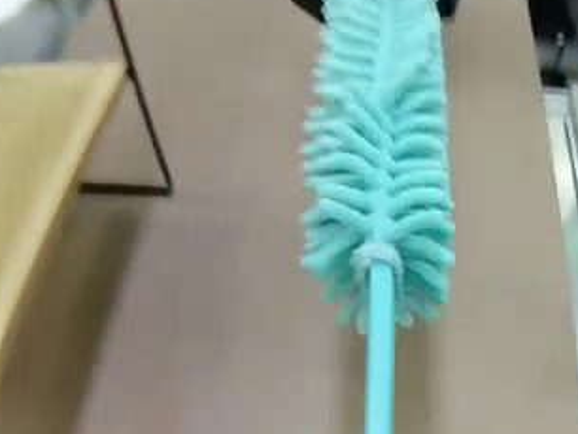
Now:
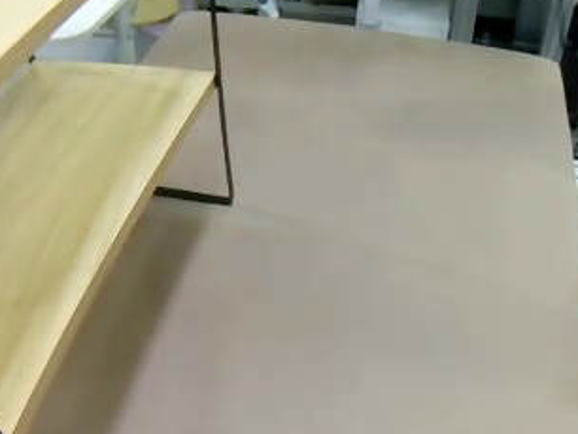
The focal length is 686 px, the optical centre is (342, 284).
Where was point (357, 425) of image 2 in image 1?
out of view
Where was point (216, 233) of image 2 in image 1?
[156, 229]
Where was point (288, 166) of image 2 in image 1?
[230, 143]
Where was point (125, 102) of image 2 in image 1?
[33, 112]
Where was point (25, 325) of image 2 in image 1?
out of view
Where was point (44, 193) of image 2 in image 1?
out of view
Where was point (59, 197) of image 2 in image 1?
out of view
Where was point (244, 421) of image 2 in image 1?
out of view
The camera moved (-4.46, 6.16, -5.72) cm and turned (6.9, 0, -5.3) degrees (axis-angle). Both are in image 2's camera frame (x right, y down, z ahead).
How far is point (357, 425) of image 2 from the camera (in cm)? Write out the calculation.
Same point in image 1: out of view, so can't triangulate
Estimated depth: about 55.7 cm
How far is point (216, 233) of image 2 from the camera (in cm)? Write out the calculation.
Same point in image 1: (156, 229)
Lens distortion: small
With the camera's turn undone = (156, 229) rotated by (-6.9, 0, 5.3) degrees = (159, 295)
Disparity in y = 295 - 233 = 62 px
Pixels from centre = 295 - 284 = 11 px
Depth = (focal length * move down - pixels from centre * move ahead) / disparity = (686 * 6.16 - 11 * (-5.72)) / 62 = (4225.76 - (-62.92)) / 62 = 4288.68 / 62 = 69.2 cm
